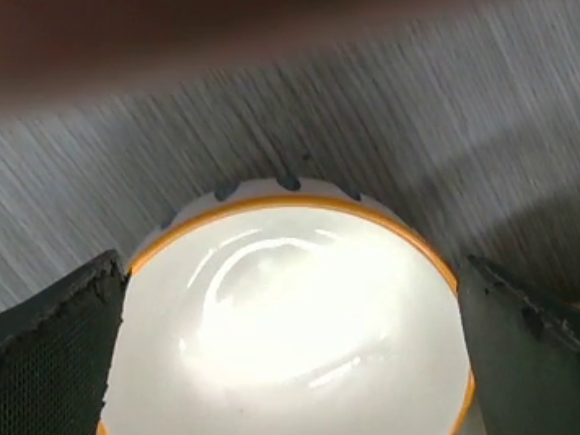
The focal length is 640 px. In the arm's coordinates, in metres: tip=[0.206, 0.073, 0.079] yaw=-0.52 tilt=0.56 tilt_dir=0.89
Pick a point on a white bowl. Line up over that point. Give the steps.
White bowl: pixel (292, 375)
Spot straight below the gripper: (280, 188)
Offset right in the picture ≈ 0.004 m
Offset up in the picture ≈ -0.073 m
Picture right, in the arm's axes = (cos(yaw), sin(yaw)) = (cos(-0.52), sin(-0.52)) = (0.868, -0.497)
Picture up, in the arm's axes = (-sin(yaw), cos(yaw)) = (0.497, 0.868)
Move = offset right * picture right + offset up * picture up = 0.004 * (0.868, -0.497) + (-0.073) * (0.497, 0.868) = (-0.033, -0.065) m
Target = tip + move = (0.206, 0.073) + (-0.033, -0.065) = (0.173, 0.008) m
Distance to move = sqrt((-0.033)^2 + (-0.065)^2) = 0.073 m
Lined up before the move (within 0.02 m)? 0.073 >= 0.02, so no
